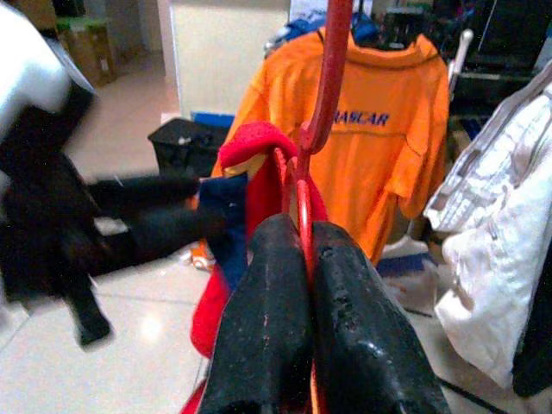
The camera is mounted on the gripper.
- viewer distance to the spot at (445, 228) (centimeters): 60.1
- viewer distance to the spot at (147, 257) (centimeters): 18.6
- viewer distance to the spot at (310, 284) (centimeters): 7.3
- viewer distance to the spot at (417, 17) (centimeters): 114.6
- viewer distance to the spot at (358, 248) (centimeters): 7.8
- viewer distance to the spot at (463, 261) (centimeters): 53.0
